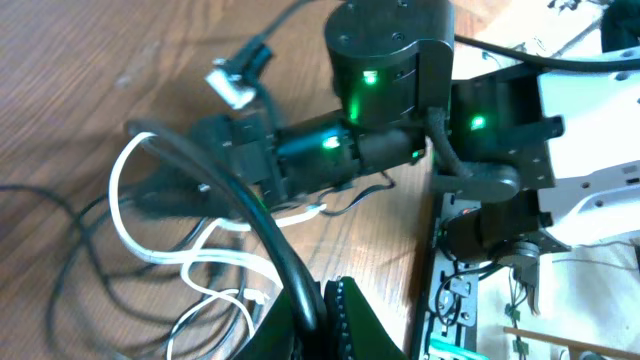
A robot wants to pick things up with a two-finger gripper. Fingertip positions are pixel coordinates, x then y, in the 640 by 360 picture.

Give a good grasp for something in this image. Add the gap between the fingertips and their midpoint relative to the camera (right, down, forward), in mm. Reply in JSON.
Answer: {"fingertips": [[84, 227], [154, 143]], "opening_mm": 86, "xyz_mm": [-163, 1, 263]}

